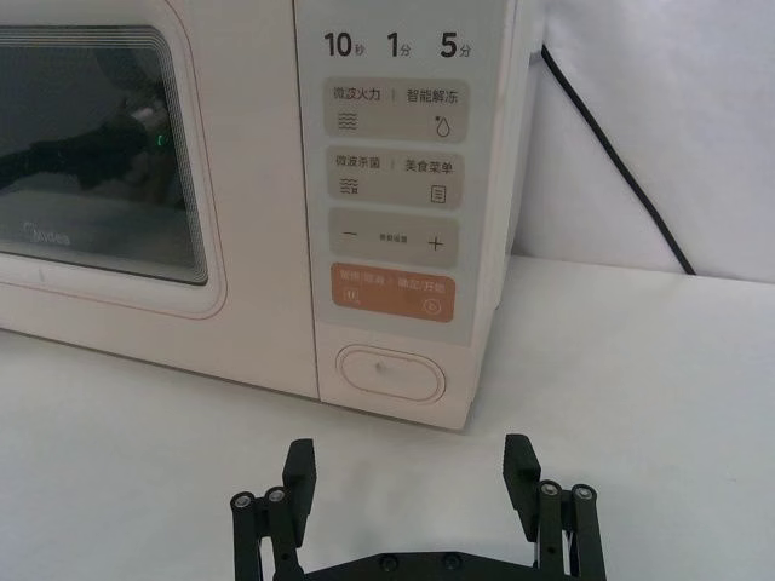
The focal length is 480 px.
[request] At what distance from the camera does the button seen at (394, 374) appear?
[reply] About 0.240 metres.
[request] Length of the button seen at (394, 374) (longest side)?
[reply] It measures roughly 0.056 metres.
